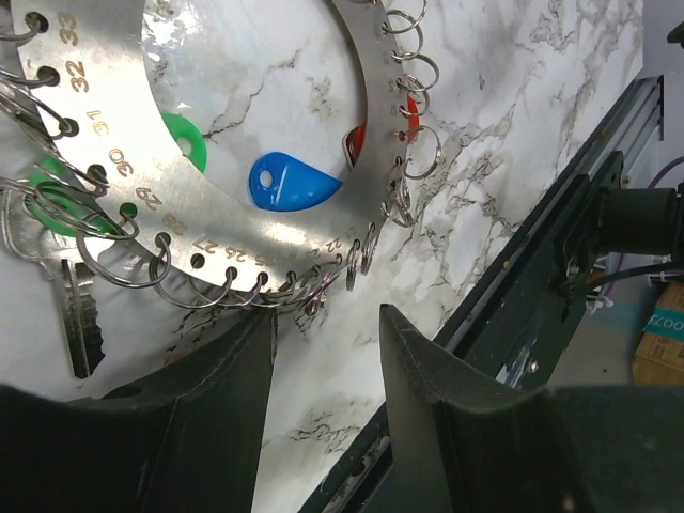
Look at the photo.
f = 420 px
1. The silver key at pixel <41, 246> on the left side of the tool? True or false?
true
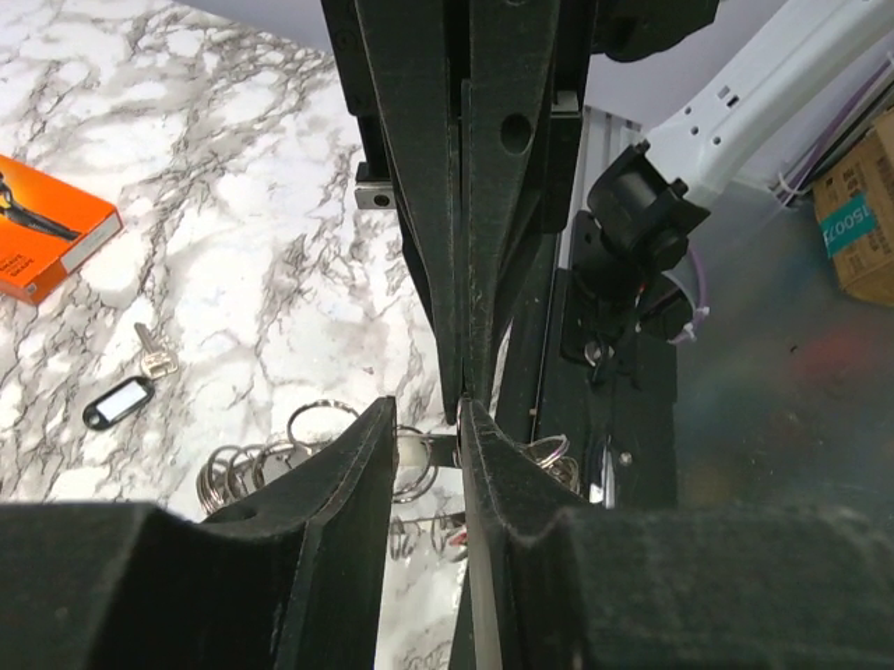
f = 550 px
2. The small silver key at pixel <159, 363> on the left side of the tool? True or false?
true
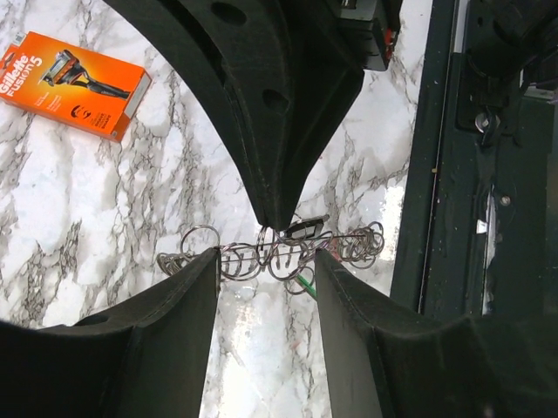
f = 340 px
3. The orange Gillette box at pixel <84, 89> on the left side of the tool? True or false?
true
